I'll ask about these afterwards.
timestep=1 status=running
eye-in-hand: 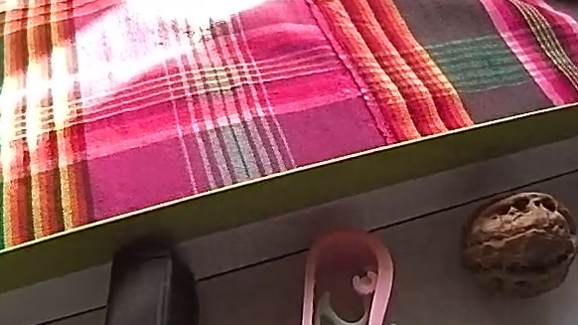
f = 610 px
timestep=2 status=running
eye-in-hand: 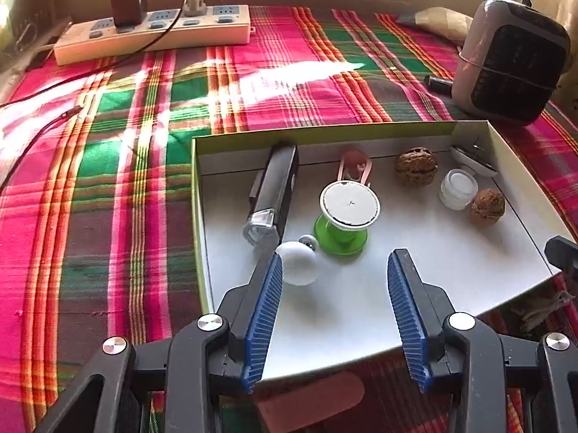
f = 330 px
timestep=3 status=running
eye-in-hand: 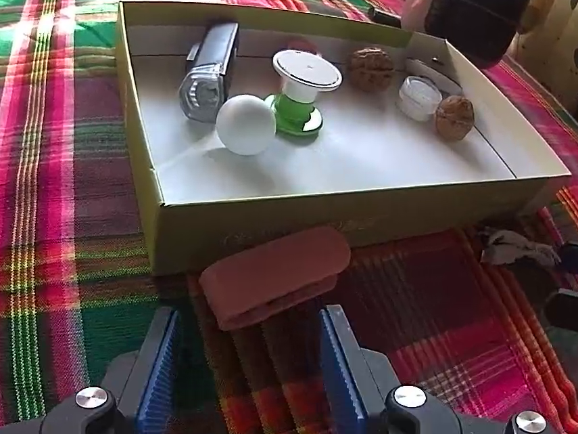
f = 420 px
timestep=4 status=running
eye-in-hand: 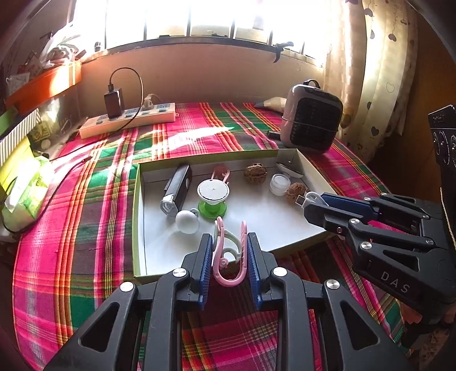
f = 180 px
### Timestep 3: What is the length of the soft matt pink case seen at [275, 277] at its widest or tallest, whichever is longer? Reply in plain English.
Best guess, 2 inches.

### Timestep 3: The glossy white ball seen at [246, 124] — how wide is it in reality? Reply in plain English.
That'd be about 1 inch.

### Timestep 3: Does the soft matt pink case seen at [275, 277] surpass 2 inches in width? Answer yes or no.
no

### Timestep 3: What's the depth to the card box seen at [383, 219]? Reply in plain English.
About 6 inches.

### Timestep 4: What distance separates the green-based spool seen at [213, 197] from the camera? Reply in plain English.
I'd say 7 inches.

